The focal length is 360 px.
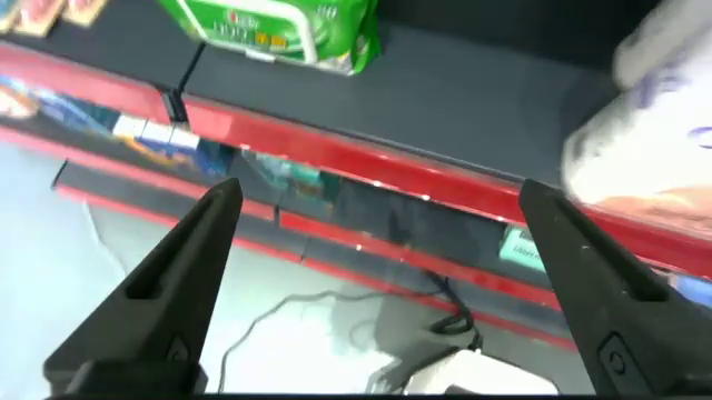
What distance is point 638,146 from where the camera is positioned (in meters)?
0.237

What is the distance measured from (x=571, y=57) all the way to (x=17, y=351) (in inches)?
60.35

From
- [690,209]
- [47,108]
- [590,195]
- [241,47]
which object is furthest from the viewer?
[47,108]

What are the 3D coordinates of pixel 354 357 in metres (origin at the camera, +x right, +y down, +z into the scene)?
(-0.003, 0.456, 1.105)

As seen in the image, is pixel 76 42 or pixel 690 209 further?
pixel 76 42

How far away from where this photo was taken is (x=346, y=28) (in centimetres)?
28.6

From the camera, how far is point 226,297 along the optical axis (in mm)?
1175

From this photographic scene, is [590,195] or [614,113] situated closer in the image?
[614,113]

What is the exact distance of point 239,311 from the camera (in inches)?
45.45

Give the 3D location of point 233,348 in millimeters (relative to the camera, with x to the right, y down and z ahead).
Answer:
(-376, 438, 1127)

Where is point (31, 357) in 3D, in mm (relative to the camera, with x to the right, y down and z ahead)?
(-960, 447, 1086)

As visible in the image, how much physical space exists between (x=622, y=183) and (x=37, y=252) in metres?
1.494

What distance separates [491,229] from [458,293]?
41.7 cm

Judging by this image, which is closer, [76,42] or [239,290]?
[76,42]

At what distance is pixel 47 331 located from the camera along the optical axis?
43.14 inches

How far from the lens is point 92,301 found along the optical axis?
1.116m

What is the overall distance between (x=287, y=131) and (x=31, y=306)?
1.255 m

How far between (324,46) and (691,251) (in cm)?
34.6

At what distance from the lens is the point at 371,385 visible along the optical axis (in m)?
1.083

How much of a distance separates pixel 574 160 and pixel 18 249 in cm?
151.4

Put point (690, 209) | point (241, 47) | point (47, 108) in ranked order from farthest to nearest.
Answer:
point (47, 108)
point (241, 47)
point (690, 209)

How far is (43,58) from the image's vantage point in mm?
364

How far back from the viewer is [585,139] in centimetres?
29.1
